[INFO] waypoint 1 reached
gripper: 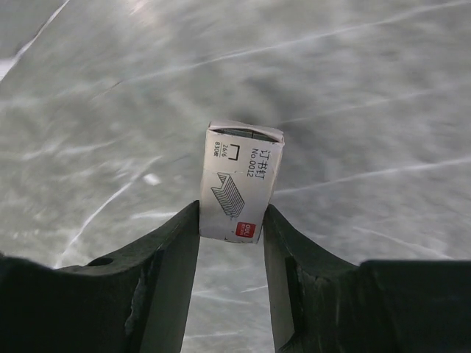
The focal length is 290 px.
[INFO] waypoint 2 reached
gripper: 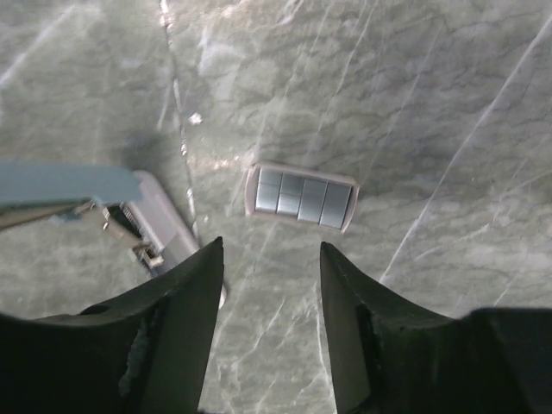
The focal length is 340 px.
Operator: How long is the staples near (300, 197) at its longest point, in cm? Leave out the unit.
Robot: 6.4
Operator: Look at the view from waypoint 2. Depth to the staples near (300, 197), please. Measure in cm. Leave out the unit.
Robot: 19.2
